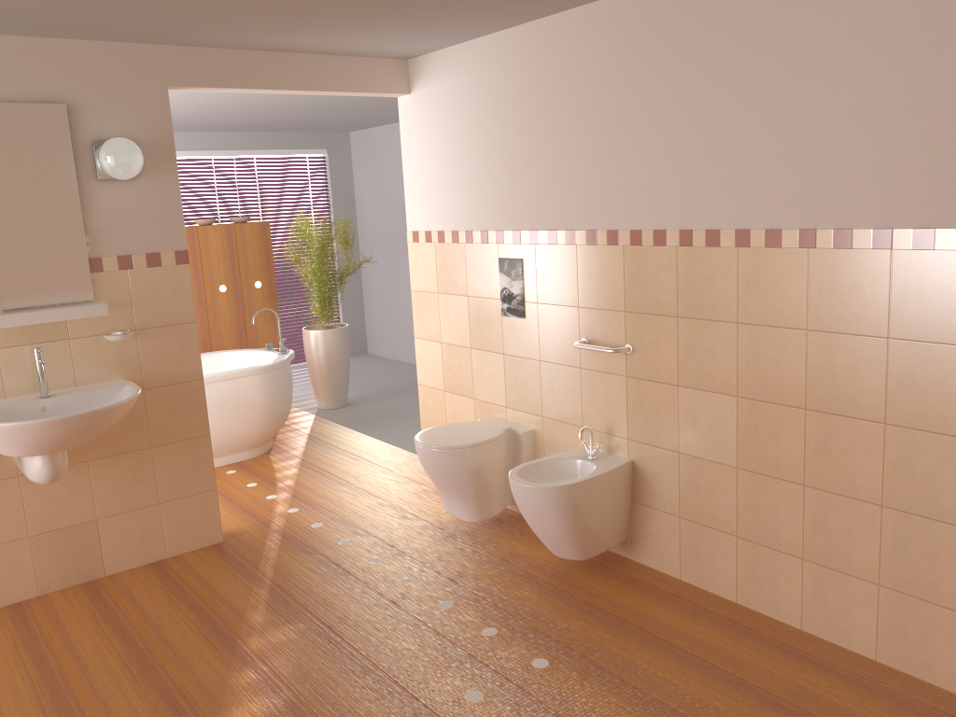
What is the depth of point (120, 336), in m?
3.529
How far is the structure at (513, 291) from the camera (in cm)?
388.3
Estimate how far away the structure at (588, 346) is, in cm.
342.5
